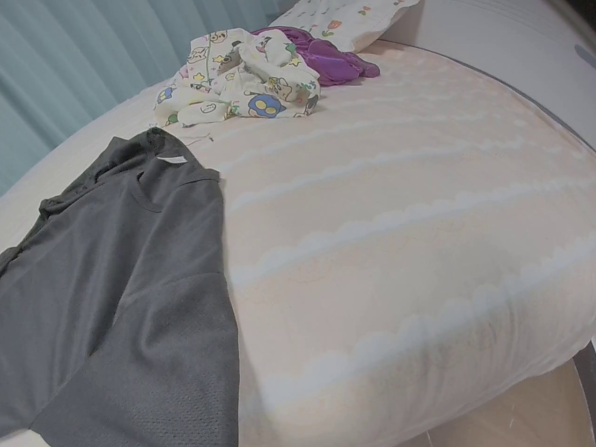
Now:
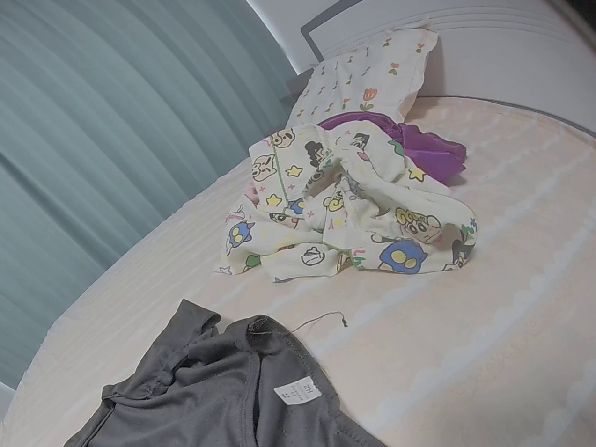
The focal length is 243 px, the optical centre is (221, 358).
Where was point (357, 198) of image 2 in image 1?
[245, 72]
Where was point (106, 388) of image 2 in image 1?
[43, 201]
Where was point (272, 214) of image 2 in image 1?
[192, 84]
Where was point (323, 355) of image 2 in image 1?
[193, 153]
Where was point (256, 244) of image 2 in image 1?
[174, 101]
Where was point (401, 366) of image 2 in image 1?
[236, 151]
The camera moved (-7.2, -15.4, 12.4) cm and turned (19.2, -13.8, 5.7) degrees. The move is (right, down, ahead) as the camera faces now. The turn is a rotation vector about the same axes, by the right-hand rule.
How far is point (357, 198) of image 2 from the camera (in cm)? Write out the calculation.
Match in image 1: (245, 72)
Lens distortion: too large to triangulate
Depth by eye ≈ 18.9 cm
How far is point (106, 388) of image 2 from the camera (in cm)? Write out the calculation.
Match in image 1: (43, 201)
Lens distortion: too large to triangulate
Depth by eye ≈ 31.5 cm
